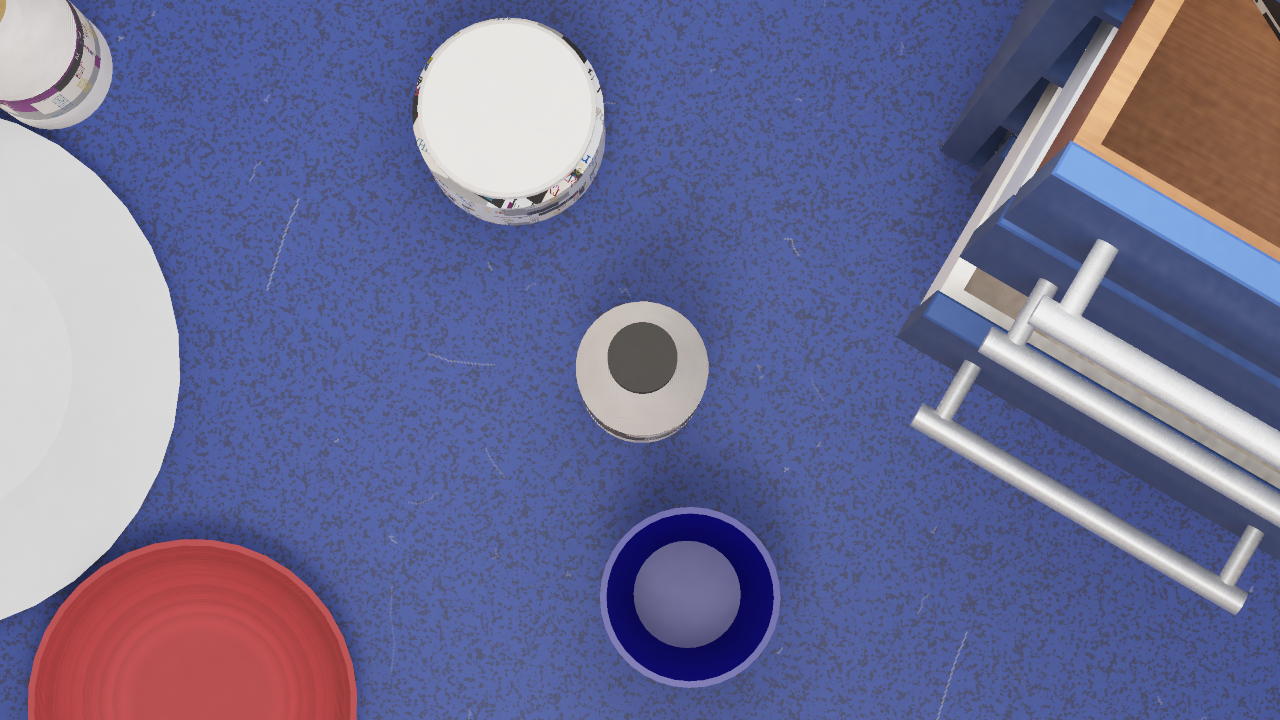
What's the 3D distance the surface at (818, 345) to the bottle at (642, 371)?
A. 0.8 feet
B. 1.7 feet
A.
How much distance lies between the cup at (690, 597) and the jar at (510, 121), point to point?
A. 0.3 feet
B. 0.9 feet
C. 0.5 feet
B.
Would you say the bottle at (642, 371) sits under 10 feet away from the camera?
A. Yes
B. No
A.
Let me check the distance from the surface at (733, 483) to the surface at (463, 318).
0.5 feet
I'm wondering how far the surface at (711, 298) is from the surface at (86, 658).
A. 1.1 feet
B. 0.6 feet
A.
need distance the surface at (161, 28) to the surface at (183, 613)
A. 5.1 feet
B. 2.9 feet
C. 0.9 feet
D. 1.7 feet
C.
